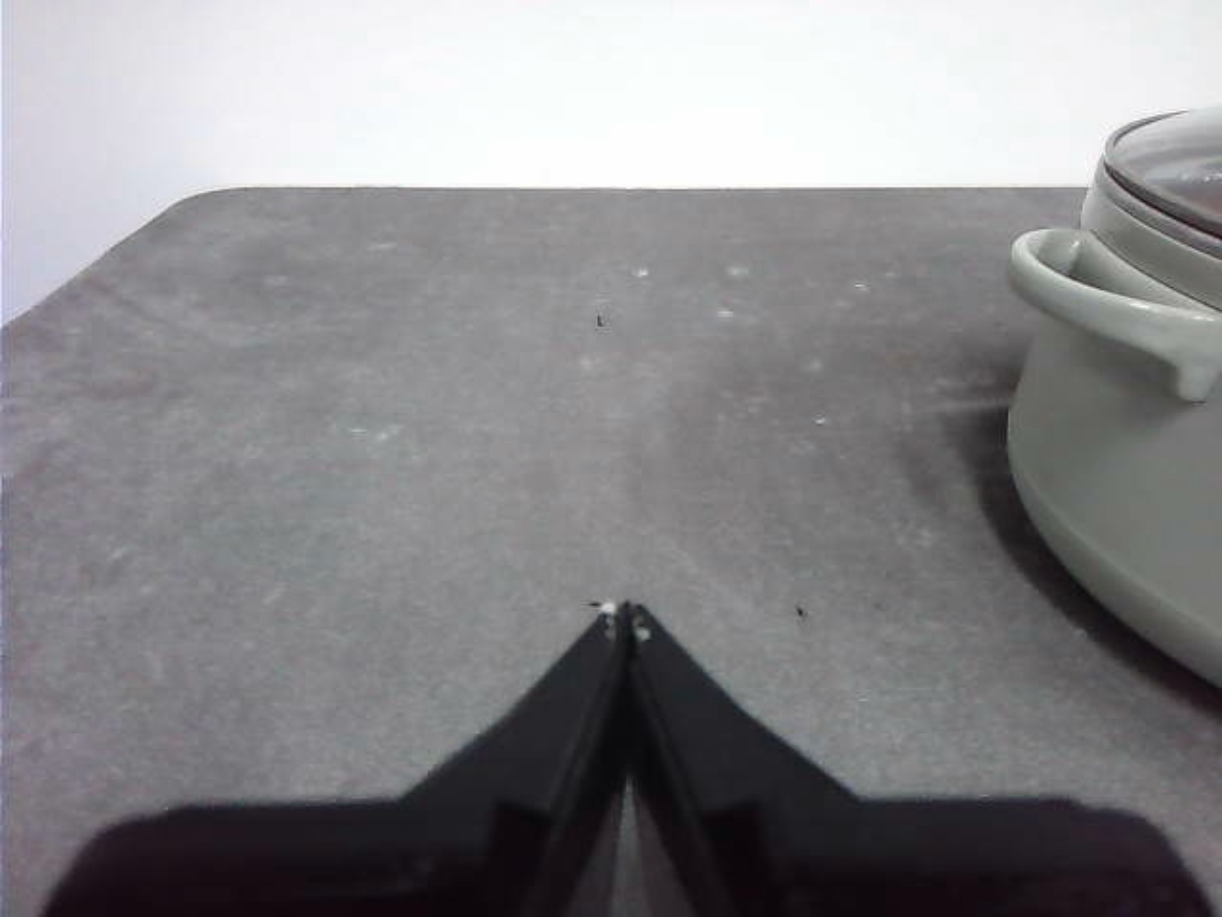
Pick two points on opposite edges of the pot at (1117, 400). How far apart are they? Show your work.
Physical span ~ 16.5 cm
Edges: (1115, 134), (1115, 614)
Span in the image = 614 - 134 = 480 px
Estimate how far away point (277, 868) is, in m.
0.052
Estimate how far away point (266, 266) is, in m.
0.582
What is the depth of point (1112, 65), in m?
0.707
